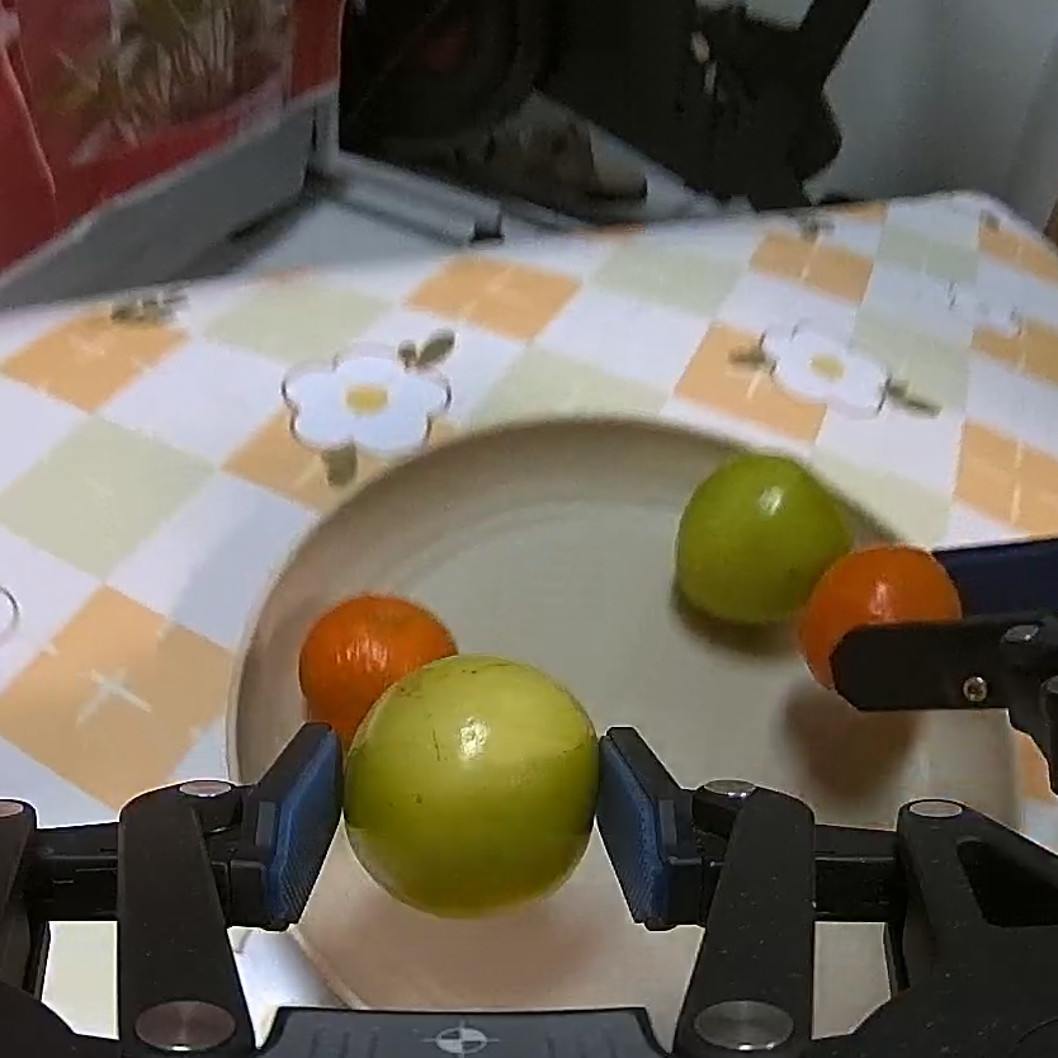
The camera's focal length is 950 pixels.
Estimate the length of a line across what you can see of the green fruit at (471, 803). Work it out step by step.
True size ≈ 4.1 cm
Opposite edges: (471, 655), (471, 915)
Size in pixels = 915 - 655 = 260 px
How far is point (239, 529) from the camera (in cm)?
27.9
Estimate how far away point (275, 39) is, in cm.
102.0
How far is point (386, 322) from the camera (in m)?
0.355
